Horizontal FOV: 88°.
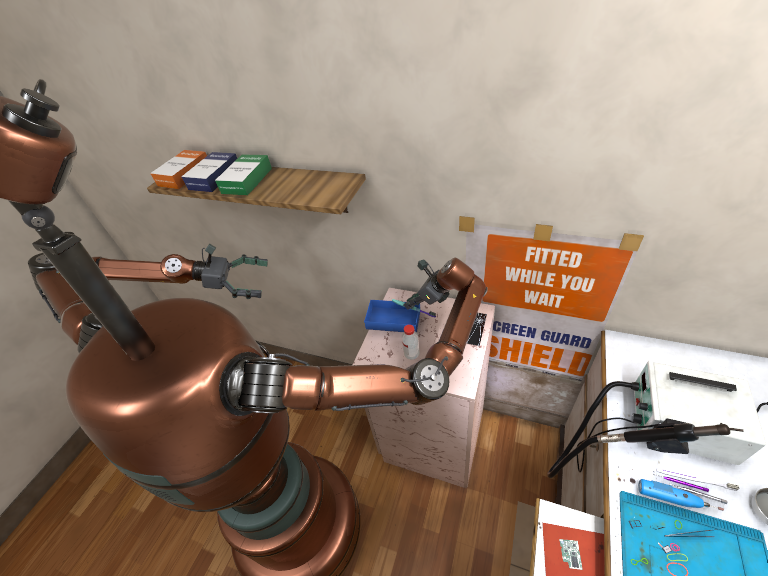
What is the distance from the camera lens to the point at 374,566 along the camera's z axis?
161.6 cm

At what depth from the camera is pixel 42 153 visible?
0.52 meters

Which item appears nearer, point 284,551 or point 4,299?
point 284,551

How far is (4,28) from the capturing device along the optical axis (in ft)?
4.45

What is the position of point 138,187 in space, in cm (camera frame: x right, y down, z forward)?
(-106.9, -43.8, 172.6)

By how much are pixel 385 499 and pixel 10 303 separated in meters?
1.87

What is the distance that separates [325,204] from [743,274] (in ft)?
3.86

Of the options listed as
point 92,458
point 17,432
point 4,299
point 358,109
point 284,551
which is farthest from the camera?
point 92,458

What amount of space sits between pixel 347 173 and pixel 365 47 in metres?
0.38

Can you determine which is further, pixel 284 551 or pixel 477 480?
pixel 477 480

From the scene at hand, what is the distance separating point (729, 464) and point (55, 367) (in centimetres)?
268.8

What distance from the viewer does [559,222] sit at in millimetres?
1160

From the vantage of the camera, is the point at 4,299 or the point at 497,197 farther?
the point at 4,299

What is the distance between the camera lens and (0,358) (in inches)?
68.26

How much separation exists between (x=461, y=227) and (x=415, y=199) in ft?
0.57

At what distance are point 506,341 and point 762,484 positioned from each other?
31.88 inches

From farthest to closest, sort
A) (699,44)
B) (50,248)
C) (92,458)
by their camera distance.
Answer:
(92,458)
(699,44)
(50,248)

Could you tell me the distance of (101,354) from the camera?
2.746ft

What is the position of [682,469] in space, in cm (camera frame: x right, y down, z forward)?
(79.1, 48.1, 105.1)

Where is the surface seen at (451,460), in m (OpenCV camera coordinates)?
(0.275, 0.704, 1.616)

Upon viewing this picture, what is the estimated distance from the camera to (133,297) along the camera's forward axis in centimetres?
228.8

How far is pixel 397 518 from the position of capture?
1730mm

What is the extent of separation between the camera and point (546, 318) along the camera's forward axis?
1.44 m
